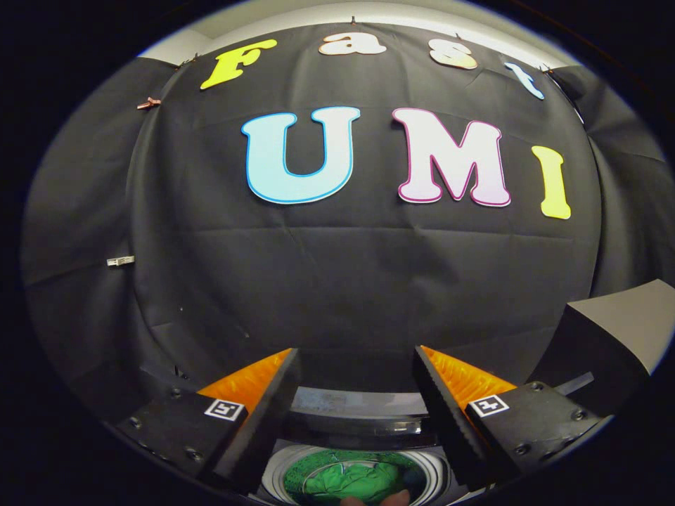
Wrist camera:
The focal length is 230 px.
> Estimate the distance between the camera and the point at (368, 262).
Roughly 58.4 centimeters.
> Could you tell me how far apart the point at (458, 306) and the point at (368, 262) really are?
Roughly 30.6 centimeters.
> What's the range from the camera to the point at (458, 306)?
Roughly 58.3 centimeters.
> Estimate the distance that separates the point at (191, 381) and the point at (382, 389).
Roughly 81.4 centimeters.
